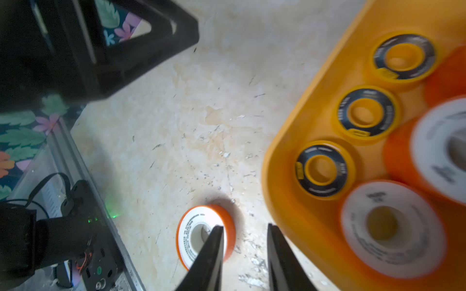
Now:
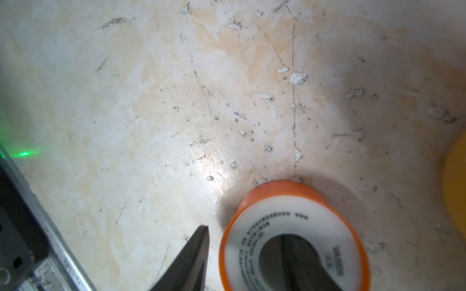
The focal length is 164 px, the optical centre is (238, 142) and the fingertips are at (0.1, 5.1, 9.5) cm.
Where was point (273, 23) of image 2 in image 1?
[215, 135]
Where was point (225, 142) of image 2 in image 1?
[201, 189]
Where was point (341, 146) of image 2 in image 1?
[248, 180]
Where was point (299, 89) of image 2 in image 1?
[227, 159]
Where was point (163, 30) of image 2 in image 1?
[175, 146]
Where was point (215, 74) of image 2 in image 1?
[195, 159]
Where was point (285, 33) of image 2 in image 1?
[219, 138]
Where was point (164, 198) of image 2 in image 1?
[177, 223]
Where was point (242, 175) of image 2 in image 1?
[210, 203]
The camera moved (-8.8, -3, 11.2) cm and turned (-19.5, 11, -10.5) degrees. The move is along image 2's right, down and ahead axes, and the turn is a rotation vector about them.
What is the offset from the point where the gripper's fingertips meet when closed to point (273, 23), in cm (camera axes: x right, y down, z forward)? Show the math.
Same point in image 1: (215, 135)
Lens distortion: small
Without the rotation = (215, 135) rotated by (19.5, -11, 10.5) degrees = (186, 66)
Parallax in x = 186 - 273 = -87 px
Pixels from centre = 186 - 238 = -52 px
Depth = (focal length * move right - pixels from centre * move ahead) / parallax = (164 * (-8.8) - (-52) * 11.2) / (-87) = (-1443.2 - (-582.4)) / (-87) = -860.8 / (-87) = 9.9 cm
Right of the camera ≈ 2.1 cm
Down from the camera ≈ -6.7 cm
From the fingertips = (right, down, depth) - fingertips = (2.1, -6.7, 9.9) - (0.1, 5.1, 9.5) = (2.0, -11.8, 0.4) cm
Would closing now pinch that exact spot? no
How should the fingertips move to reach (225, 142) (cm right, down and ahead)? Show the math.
Same point in image 1: (201, 189)
Lens distortion: small
Without the rotation = (201, 189) rotated by (19.5, -11, 10.5) degrees = (164, 123)
Parallax in x = 164 - 225 = -61 px
Pixels from centre = 164 - 238 = -74 px
Depth = (focal length * move right - pixels from centre * move ahead) / parallax = (164 * (-8.8) - (-74) * 11.2) / (-61) = (-1443.2 - (-828.8)) / (-61) = -614.4 / (-61) = 10.1 cm
Right of the camera = (x - centre x) * depth / focal length = (225 - 238) * 10.1 / 164 = -0.8 cm
Down from the camera = (y - centre y) * depth / focal length = (142 - 142) * 10.1 / 164 = 0.0 cm
From the fingertips = (right, down, depth) - fingertips = (-0.8, 0.0, 10.1) - (0.1, 5.1, 9.5) = (-0.9, -5.1, 0.6) cm
Would closing now pinch that exact spot? no
